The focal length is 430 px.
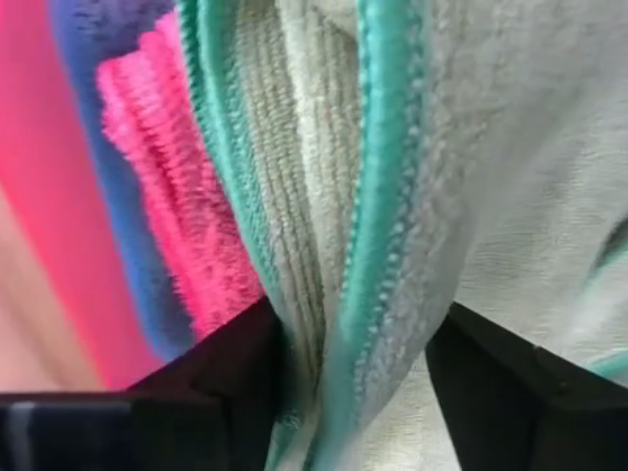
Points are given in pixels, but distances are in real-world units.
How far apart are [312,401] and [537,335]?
0.389 feet

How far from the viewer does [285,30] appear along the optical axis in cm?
6.9

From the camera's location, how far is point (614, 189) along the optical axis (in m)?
0.127

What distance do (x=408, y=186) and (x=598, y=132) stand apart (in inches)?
3.20

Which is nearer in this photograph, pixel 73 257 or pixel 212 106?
pixel 212 106

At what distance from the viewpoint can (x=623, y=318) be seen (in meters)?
0.179

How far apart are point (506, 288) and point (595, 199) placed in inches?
1.59

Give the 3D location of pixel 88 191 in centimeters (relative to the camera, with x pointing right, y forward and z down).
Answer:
(-7.6, 14.4, -1.5)

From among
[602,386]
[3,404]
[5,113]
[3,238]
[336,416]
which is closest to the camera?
[3,404]

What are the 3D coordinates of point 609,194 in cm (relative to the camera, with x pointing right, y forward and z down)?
(9.2, 12.9, -1.3)

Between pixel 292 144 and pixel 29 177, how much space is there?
11.3 centimetres

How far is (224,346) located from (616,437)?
5.7cm

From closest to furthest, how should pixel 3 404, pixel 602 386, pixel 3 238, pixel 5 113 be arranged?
1. pixel 3 404
2. pixel 602 386
3. pixel 5 113
4. pixel 3 238

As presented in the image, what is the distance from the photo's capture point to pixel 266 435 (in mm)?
83

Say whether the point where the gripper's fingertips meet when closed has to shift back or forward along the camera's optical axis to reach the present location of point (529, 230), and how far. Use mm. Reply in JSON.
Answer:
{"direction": "forward", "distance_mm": 25}

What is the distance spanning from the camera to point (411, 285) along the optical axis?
74mm

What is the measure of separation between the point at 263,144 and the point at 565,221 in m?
0.108

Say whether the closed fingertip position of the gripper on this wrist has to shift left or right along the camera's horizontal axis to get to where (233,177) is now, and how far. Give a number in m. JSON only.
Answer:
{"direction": "left", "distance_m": 0.028}

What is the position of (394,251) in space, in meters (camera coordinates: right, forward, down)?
(0.013, 0.070, 0.003)

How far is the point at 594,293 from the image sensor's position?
0.166 meters

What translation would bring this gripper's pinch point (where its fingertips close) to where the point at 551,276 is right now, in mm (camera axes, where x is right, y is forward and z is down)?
(72, 38, -6)

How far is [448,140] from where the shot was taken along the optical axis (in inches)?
2.62

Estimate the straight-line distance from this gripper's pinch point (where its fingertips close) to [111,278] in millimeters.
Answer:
105

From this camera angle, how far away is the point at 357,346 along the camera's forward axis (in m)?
0.077

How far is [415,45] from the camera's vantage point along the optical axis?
0.197 feet

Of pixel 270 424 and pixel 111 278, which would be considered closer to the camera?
pixel 270 424

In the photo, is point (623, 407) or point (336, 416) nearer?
point (623, 407)
